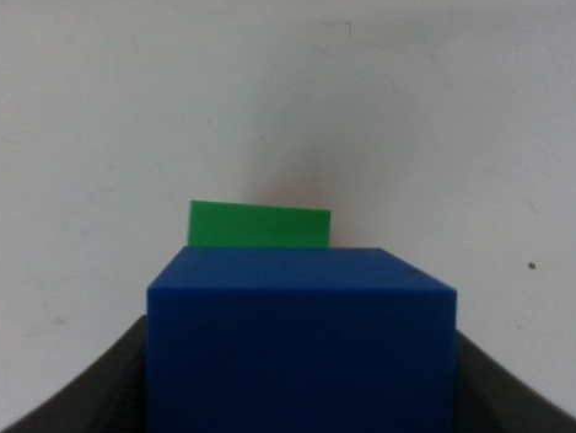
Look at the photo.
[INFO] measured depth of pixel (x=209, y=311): 91 millimetres
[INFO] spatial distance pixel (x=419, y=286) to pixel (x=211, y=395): 42 millimetres
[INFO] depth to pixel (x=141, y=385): 97 millimetres
